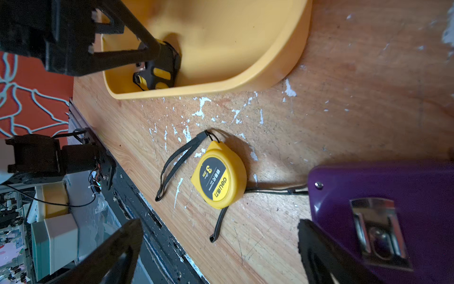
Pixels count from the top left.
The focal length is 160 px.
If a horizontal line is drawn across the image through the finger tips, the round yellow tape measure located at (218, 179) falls above it.
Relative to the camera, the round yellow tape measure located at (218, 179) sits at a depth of 15.4 centimeters.
